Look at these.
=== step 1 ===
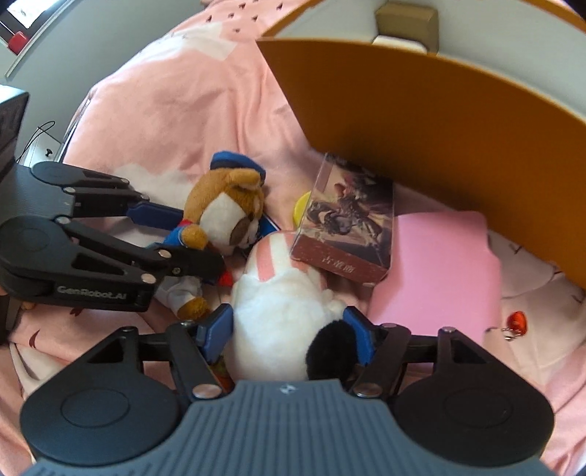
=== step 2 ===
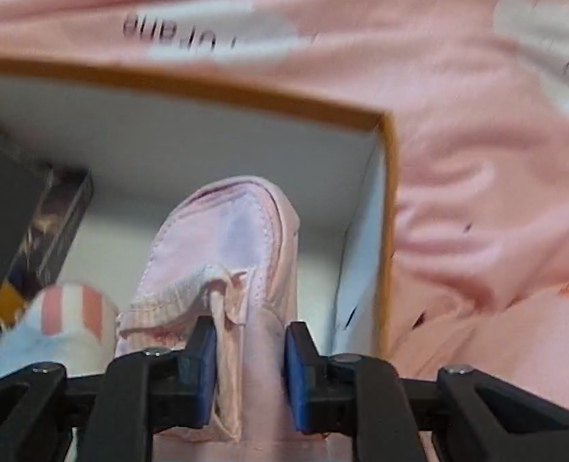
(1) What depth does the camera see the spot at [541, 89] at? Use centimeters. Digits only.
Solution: 42.6
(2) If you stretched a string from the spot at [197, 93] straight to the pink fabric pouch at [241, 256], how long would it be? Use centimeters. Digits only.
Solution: 14.4
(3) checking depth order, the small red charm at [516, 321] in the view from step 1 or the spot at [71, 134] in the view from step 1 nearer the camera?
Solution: small red charm at [516, 321] in the view from step 1
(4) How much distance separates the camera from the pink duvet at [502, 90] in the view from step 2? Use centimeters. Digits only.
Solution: 38.6
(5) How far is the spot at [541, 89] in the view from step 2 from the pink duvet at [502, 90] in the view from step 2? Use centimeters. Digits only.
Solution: 7.6
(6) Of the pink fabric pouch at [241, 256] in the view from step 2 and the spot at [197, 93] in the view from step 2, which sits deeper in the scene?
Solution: spot at [197, 93] in the view from step 2
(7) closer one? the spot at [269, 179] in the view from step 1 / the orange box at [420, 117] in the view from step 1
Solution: orange box at [420, 117] in the view from step 1
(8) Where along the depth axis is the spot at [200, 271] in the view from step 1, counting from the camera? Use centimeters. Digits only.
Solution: 16.6
